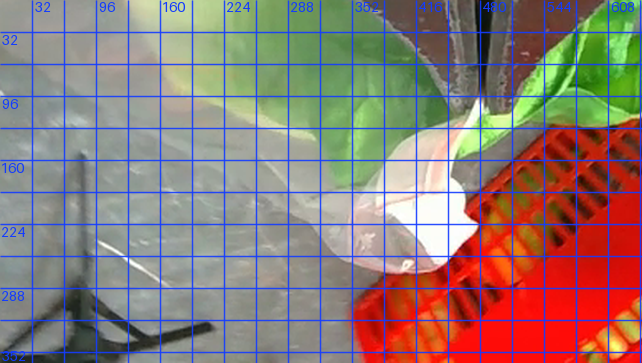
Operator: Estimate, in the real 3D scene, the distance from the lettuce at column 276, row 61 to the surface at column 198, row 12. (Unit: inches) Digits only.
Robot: 0.9
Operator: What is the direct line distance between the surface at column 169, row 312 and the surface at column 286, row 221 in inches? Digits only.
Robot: 4.4
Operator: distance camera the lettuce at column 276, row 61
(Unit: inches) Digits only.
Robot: 6.4
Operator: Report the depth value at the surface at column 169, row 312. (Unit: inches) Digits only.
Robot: 22.4
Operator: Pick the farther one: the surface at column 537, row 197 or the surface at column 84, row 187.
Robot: surface at column 537, row 197
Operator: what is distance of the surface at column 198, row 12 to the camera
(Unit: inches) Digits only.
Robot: 6.6
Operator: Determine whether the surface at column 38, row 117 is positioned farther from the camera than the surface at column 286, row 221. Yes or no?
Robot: No
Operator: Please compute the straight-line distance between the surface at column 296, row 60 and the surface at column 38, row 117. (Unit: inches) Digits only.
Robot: 12.8
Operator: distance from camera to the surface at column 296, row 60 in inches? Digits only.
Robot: 6.3
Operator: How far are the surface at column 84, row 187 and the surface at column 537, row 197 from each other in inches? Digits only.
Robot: 12.5
